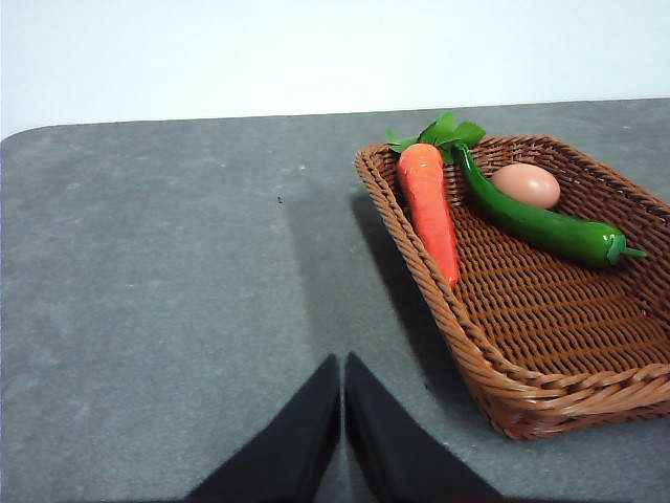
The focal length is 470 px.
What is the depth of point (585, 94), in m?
0.799
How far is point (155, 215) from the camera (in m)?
0.456
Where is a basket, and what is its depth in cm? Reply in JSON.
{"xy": [545, 335], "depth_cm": 29.6}
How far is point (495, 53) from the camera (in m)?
0.737
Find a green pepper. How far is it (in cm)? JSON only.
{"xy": [534, 222], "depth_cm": 36.8}
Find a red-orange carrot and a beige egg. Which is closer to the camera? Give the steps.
Red-orange carrot: at (432, 210), depth ≈ 35.5 cm
Beige egg: at (526, 183), depth ≈ 40.6 cm
Comparison: 35.5 < 40.6
Closer to the camera: red-orange carrot
